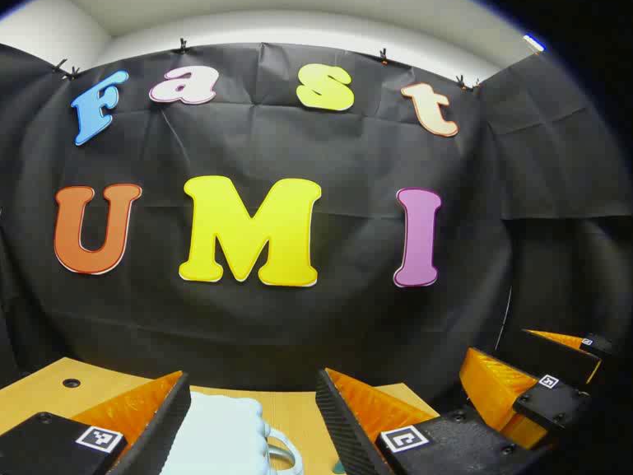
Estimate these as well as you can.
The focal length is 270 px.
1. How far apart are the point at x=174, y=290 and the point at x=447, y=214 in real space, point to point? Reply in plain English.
It comes to 75.2 cm.
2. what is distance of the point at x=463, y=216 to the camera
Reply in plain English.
Depth: 69.3 cm.
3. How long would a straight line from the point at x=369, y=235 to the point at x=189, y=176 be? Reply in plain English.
My estimate is 45.2 cm.
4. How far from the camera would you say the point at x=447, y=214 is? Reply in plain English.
Close to 68.4 cm.
